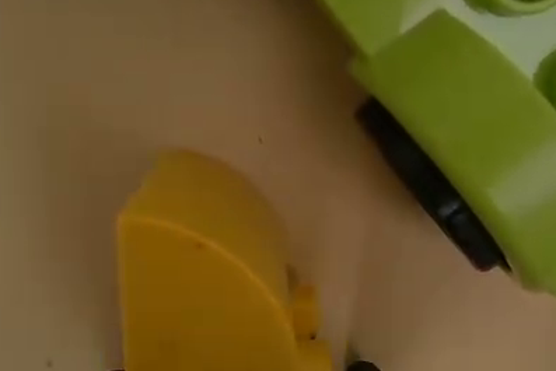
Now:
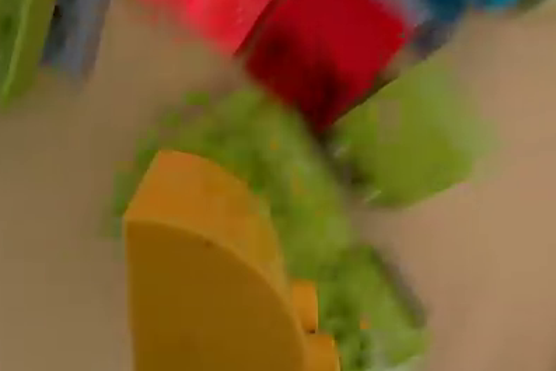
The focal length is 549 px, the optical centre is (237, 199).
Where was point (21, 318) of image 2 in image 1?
out of view
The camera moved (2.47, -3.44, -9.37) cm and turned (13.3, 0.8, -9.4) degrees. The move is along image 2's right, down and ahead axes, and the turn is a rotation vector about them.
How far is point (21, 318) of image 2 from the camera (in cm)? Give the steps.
Same point in image 1: out of view, so can't triangulate
Depth ≈ 18.4 cm
